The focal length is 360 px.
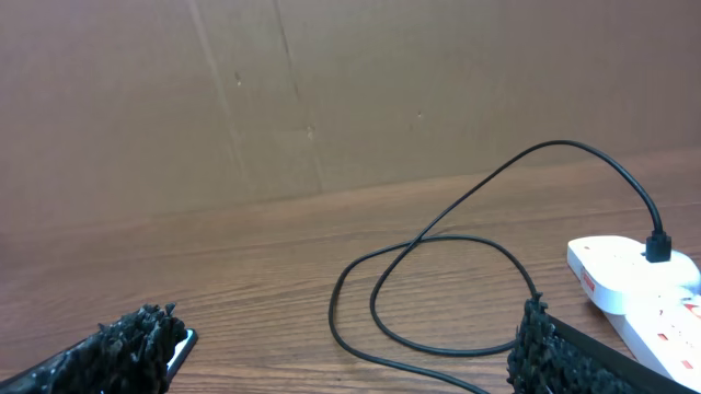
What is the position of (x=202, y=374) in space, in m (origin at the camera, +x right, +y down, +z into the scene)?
(-0.137, 0.170, 0.333)

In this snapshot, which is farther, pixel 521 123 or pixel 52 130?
pixel 52 130

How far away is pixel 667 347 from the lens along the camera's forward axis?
23.8cm

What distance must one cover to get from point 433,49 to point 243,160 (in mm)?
380

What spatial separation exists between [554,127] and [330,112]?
1.175ft

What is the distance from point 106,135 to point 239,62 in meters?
0.32

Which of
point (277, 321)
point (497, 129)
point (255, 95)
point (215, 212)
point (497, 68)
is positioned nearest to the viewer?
point (277, 321)

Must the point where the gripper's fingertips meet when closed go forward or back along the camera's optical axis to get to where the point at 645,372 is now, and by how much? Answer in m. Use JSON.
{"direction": "back", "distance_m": 0.034}

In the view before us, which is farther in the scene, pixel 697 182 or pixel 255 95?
pixel 255 95

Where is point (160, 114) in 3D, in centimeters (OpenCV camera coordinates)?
(-34.4, -15.0, 65.0)

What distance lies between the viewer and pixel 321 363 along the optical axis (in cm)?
31.6

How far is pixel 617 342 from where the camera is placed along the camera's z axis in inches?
10.79

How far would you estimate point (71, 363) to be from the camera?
0.208 ft

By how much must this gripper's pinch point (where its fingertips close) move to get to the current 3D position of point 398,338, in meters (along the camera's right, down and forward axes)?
(0.046, 0.094, 0.224)

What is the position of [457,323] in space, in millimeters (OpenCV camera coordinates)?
(101, 117, 324)

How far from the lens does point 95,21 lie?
598 millimetres

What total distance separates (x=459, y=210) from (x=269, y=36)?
1.309 feet

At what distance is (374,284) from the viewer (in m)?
0.40

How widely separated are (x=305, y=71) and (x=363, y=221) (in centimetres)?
26.3

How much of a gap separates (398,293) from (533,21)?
1.400ft

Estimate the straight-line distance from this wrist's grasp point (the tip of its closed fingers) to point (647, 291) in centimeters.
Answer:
27.0

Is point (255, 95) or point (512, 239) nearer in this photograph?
point (512, 239)

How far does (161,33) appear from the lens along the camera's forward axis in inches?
23.22

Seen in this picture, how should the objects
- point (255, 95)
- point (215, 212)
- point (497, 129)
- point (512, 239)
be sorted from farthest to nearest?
point (215, 212)
point (255, 95)
point (497, 129)
point (512, 239)

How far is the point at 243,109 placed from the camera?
622mm

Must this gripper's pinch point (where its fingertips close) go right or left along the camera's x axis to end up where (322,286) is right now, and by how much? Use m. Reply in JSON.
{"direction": "left", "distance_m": 0.028}

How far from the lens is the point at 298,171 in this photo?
2.143 feet
